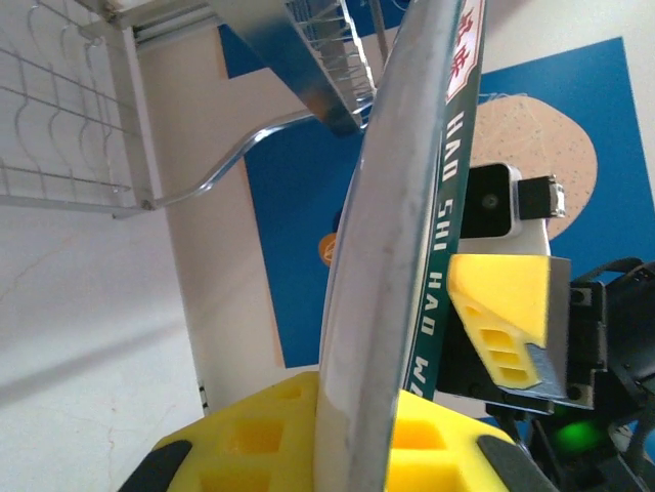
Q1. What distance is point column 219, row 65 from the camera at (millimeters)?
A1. 722 mm

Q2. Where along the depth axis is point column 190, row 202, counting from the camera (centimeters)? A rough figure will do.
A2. 74 cm

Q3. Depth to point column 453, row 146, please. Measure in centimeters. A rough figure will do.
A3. 16 cm

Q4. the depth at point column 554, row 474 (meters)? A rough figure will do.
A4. 0.25 m

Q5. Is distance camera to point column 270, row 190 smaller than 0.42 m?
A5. no

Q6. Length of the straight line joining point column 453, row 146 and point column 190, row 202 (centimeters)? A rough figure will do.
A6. 66 cm

